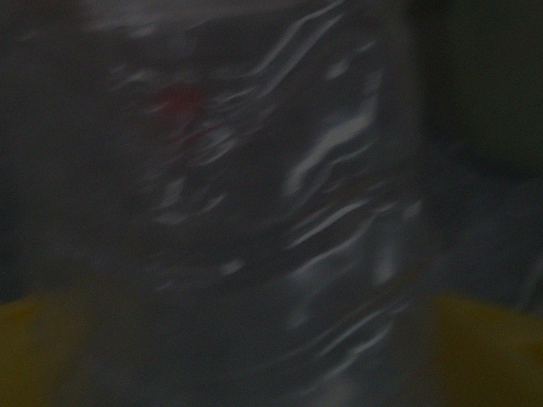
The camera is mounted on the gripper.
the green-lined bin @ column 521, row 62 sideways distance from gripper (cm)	right: 19.0
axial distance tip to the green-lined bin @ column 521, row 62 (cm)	23.5
